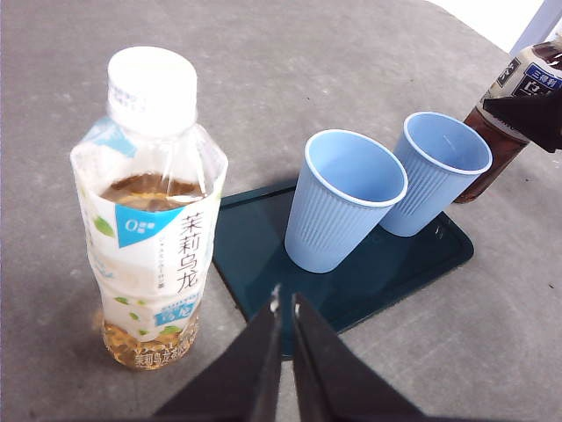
1. find the forward offset of the dark bottle seen at (533, 72) from the fingertips along the tool axis
Reply in plain English.
It's 27.3cm.
2. distance left right from fingers to the dark bottle seen at (533, 72)? Reply in plain English.
I'd say 21.8cm to the right.
